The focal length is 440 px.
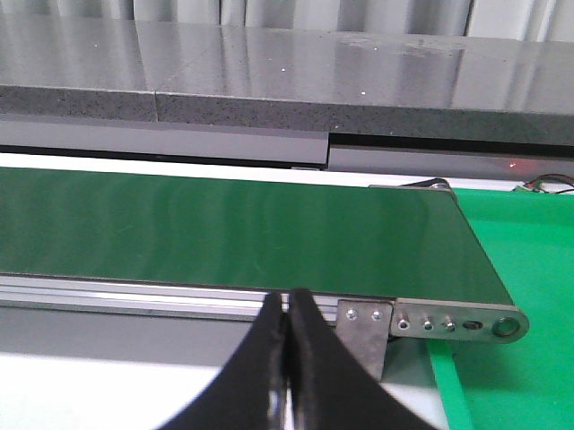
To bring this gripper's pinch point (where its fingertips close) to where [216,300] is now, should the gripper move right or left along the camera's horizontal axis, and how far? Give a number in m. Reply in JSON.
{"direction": "left", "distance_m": 0.046}

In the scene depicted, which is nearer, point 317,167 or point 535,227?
point 535,227

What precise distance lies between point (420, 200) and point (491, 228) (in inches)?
5.45

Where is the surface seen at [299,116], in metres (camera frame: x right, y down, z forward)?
(0.019, -0.110, 0.553)

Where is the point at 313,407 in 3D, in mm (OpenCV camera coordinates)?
(4, 30, 66)

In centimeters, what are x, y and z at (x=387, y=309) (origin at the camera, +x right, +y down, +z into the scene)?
(6.3, 6.5, 27.3)

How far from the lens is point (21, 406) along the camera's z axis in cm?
27.9

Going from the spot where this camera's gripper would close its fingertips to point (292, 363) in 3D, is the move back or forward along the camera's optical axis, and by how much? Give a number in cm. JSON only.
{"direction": "back", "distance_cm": 2.5}

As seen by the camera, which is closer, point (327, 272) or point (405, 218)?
point (327, 272)

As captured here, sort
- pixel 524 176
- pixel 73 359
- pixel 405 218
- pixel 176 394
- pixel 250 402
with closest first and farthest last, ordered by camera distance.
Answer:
pixel 250 402 → pixel 176 394 → pixel 73 359 → pixel 405 218 → pixel 524 176

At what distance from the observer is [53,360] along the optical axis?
0.31m

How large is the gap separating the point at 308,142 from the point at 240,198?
232mm

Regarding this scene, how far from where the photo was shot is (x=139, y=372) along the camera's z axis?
1.000ft

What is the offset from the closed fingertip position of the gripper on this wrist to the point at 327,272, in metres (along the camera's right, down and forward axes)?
(0.026, 0.013, 0.176)

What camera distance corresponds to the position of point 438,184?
16.23 inches

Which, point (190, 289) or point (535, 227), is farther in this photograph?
point (535, 227)

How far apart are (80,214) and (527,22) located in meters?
1.11

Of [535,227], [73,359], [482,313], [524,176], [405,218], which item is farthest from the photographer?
[524,176]

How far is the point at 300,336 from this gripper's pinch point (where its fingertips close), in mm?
29

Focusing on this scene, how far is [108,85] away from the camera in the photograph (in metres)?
0.57

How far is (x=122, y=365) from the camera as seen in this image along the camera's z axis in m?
0.31

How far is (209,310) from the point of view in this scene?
0.935 ft

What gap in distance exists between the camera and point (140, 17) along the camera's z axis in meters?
1.10

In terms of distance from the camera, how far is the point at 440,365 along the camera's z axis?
0.931ft

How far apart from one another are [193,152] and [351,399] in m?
0.56

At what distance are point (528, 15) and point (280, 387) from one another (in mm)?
1226

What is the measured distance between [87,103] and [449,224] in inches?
17.91
